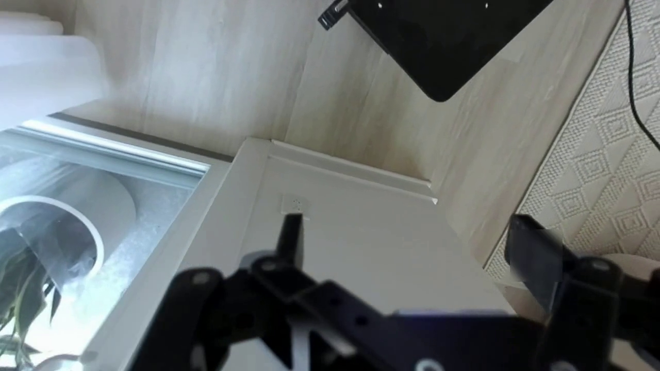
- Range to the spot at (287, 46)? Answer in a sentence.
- The spot at (287, 46) is at a depth of 1217 mm.
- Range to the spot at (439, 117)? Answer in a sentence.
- The spot at (439, 117) is at a depth of 1352 mm.
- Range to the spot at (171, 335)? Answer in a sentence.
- The spot at (171, 335) is at a depth of 86 mm.
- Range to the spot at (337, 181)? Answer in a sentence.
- The spot at (337, 181) is at a depth of 1180 mm.
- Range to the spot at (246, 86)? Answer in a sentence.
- The spot at (246, 86) is at a depth of 1254 mm.
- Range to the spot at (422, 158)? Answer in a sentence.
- The spot at (422, 158) is at a depth of 1404 mm.
